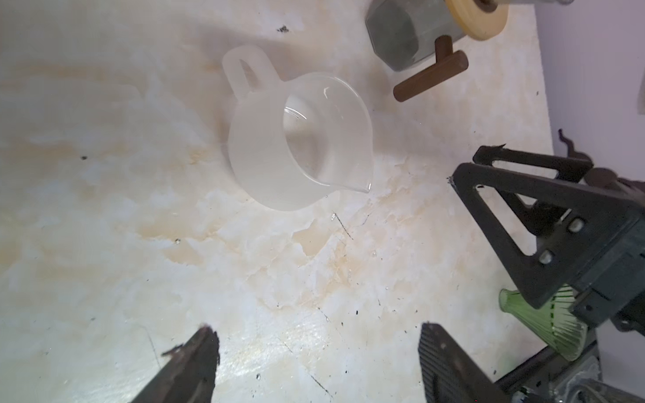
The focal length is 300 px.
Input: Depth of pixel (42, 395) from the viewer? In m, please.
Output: 0.185 metres
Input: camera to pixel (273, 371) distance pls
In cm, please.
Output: 26.3 centimetres
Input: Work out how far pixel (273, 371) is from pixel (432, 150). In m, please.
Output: 0.299 metres
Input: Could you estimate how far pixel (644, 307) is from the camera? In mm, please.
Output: 173 millimetres
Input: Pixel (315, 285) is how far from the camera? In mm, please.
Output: 288 millimetres
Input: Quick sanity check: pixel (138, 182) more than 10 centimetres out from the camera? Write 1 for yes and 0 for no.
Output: 1
